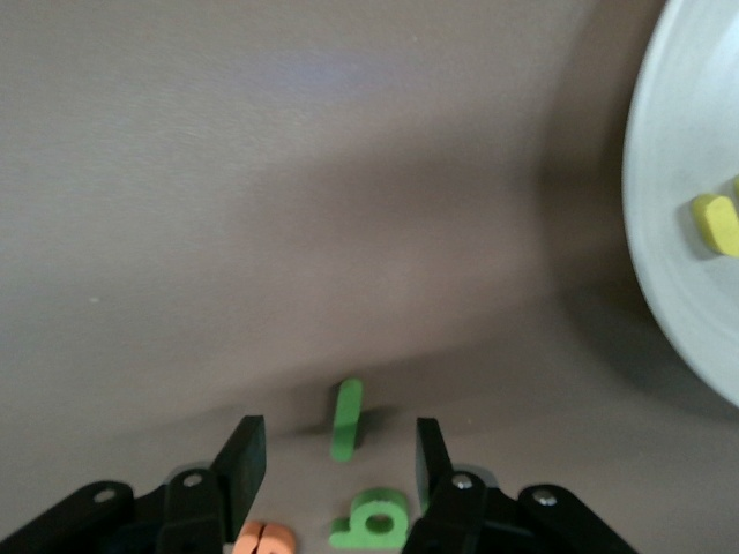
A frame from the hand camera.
[request] What distance separates the surface at (106, 458) from the camera?
[reply] 0.182 metres.
[request] What depth would a depth sensor at the camera report for the surface at (395, 89)?
[reply] 0.144 metres.
[request] Nearer to camera: the surface at (550, 34), or the surface at (551, 317)?
[reply] The surface at (550, 34).
[request] So how far away from us is the surface at (322, 380) in this picture?
[reply] 0.172 metres.
[request] Camera-wise, the surface at (449, 425) or the surface at (646, 257), which is closer?
[reply] The surface at (646, 257).
[request] Using depth, how far is the surface at (106, 458) from the surface at (322, 380)?
[reply] 0.097 metres.
